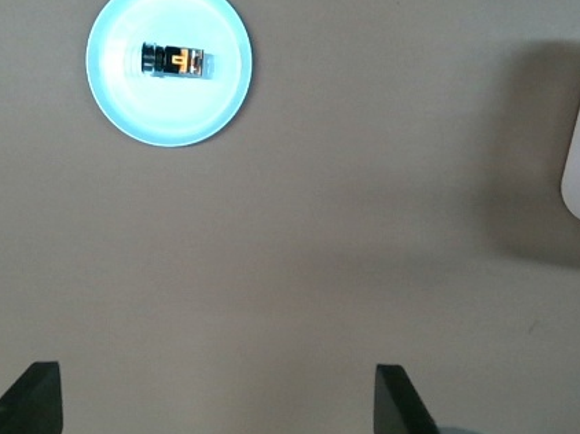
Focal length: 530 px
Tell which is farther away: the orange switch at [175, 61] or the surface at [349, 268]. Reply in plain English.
The surface at [349, 268], it's more distant.
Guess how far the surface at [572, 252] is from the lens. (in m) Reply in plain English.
Roughly 0.661 m from the viewpoint.
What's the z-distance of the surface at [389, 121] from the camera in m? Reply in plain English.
Around 0.619 m.
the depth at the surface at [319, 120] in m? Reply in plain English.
Maybe 0.615 m.
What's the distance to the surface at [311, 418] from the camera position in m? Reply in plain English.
It's roughly 0.691 m from the lens.
